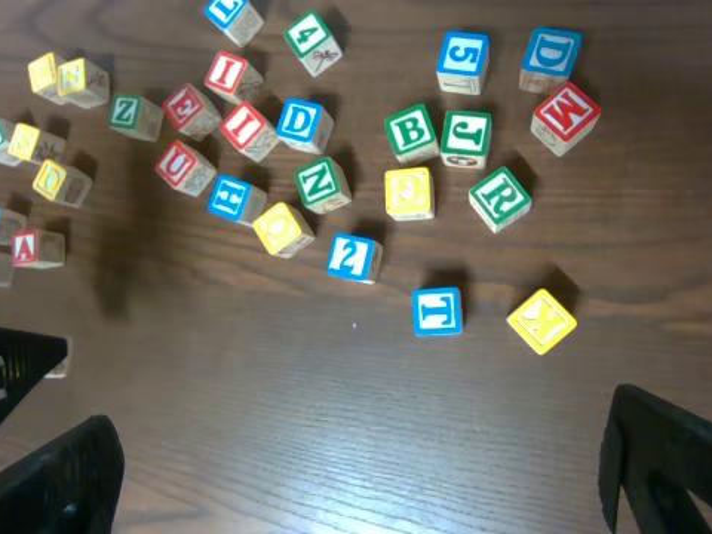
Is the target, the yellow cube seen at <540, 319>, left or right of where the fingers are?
Right

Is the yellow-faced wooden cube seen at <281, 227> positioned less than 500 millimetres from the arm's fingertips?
Yes

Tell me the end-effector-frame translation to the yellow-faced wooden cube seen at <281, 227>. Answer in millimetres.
Left 50 millimetres, then down 51 millimetres, then forward 260 millimetres

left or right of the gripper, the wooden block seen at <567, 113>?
Right

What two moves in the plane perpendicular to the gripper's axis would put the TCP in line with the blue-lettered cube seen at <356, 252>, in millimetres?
Right 5 millimetres, then down 60 millimetres

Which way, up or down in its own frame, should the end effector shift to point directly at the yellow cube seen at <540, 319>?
Down

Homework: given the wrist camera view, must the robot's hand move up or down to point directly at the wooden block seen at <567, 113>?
Up

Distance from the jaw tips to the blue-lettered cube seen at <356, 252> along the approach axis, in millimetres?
About 236 millimetres

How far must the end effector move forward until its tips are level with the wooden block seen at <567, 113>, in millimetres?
About 245 millimetres

